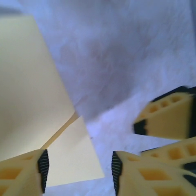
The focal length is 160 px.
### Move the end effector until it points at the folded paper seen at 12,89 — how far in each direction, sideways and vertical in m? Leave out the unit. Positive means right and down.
-0.058, -0.019

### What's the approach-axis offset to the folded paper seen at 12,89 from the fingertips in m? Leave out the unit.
0.058

